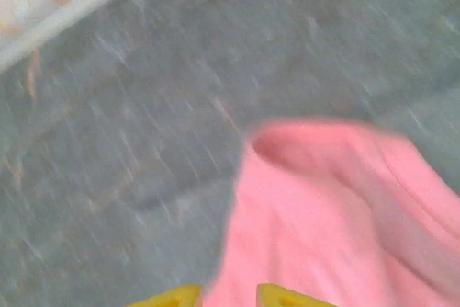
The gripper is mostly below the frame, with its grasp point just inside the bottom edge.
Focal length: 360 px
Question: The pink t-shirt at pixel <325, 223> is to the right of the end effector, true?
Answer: yes

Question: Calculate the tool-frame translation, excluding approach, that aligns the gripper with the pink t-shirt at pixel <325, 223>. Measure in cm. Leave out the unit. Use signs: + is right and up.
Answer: 5.0, -3.6

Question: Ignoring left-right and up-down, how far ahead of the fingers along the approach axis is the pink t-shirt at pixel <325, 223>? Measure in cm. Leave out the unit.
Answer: 8.5

